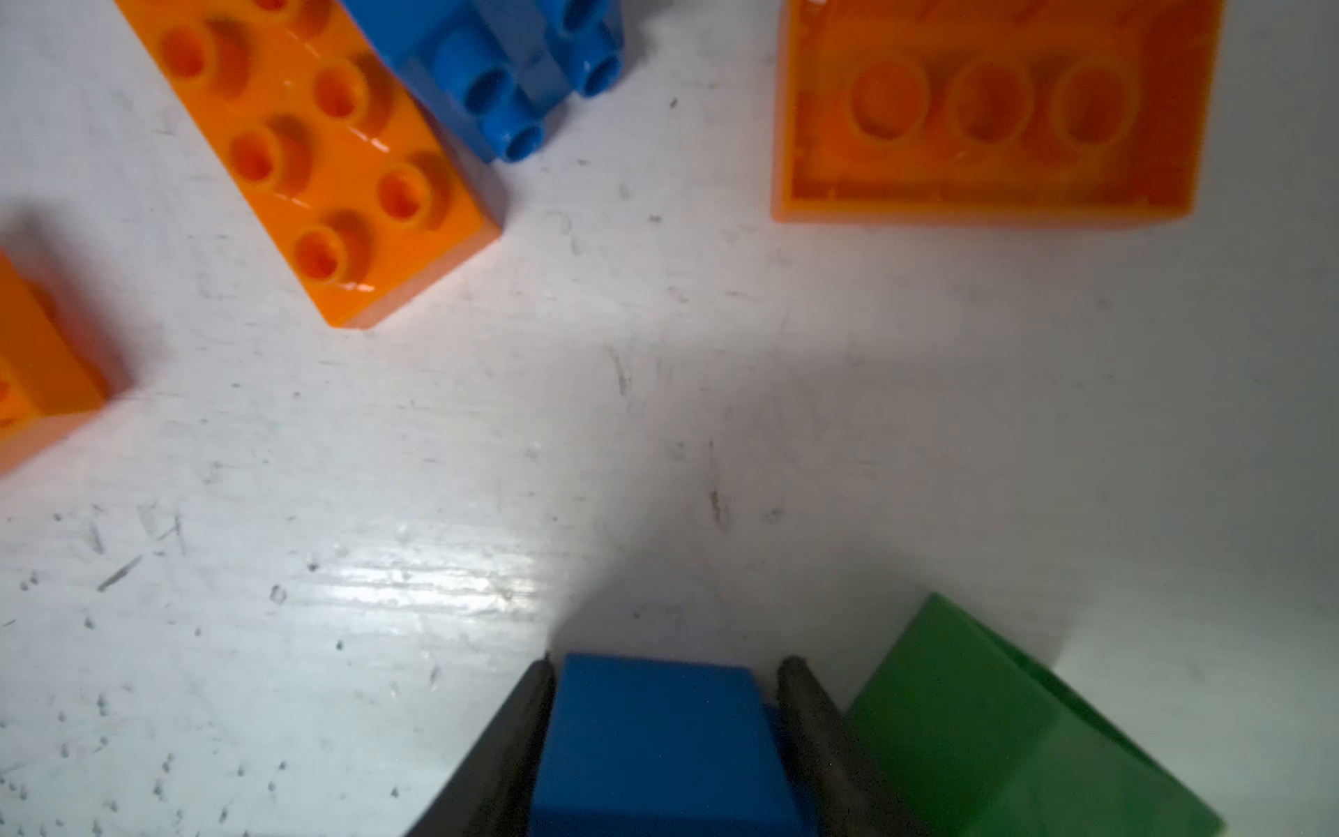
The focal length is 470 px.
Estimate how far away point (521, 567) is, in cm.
9.4
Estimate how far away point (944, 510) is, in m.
0.09
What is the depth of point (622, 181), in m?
0.09
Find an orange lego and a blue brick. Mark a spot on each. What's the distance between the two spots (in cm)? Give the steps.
Orange lego: at (959, 111), depth ≈ 7.5 cm
Blue brick: at (490, 62), depth ≈ 5.9 cm
Difference in the image plane ≈ 6.9 cm
Depth difference = 7.5 - 5.9 = 1.6 cm
Distance = √(difference in the image plane² + depth difference²) = √(6.9² + 1.6²) = 7.1 cm
